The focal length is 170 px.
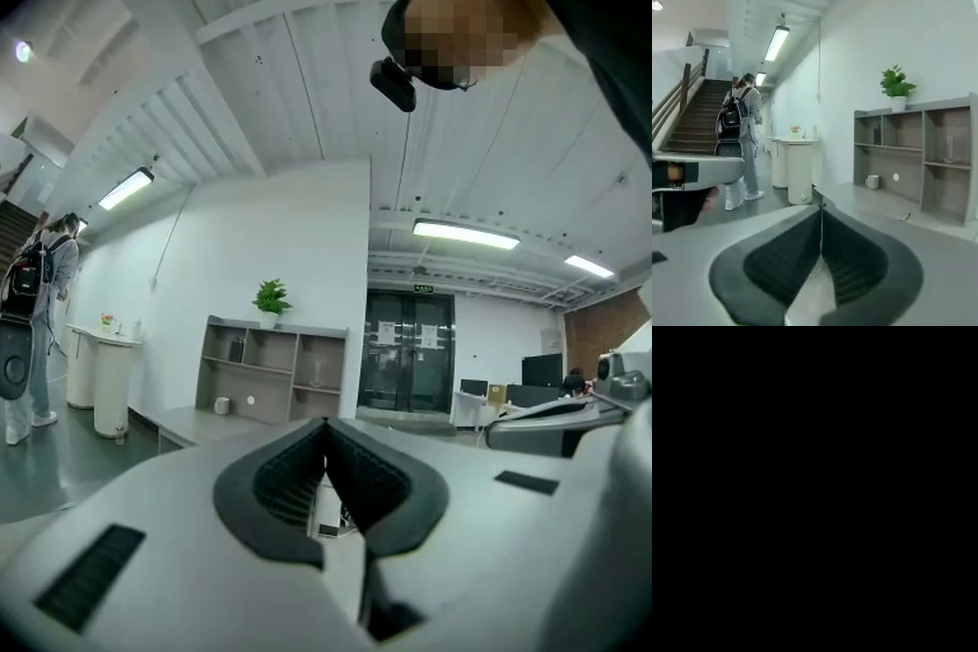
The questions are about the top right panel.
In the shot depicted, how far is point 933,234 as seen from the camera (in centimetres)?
7.0

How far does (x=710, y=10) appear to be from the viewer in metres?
3.12

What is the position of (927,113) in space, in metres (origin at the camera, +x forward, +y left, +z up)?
(0.792, -0.595, 0.240)

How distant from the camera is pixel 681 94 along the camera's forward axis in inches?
141.40

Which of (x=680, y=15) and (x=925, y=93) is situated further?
(x=680, y=15)

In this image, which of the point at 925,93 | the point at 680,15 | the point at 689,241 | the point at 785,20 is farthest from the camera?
the point at 680,15

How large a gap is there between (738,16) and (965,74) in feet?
8.86

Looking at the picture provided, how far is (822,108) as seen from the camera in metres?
2.15

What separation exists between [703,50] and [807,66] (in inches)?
179.73

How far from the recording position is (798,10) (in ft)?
6.18

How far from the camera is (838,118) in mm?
1810

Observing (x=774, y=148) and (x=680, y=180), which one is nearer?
(x=680, y=180)

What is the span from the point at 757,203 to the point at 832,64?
73.89 inches

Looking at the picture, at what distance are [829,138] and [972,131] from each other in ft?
5.02

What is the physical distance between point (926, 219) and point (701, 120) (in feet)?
14.91

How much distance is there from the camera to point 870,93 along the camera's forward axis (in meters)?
1.31

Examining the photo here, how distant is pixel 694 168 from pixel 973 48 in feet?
3.64

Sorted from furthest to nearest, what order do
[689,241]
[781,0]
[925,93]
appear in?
1. [781,0]
2. [925,93]
3. [689,241]

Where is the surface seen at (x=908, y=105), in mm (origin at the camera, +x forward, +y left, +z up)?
(976, -598, 347)

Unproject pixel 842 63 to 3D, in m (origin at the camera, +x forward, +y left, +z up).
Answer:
(1.630, -0.290, 1.043)

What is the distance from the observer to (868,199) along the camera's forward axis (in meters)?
1.12

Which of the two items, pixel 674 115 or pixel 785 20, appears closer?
pixel 785 20

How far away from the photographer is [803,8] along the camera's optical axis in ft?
6.00
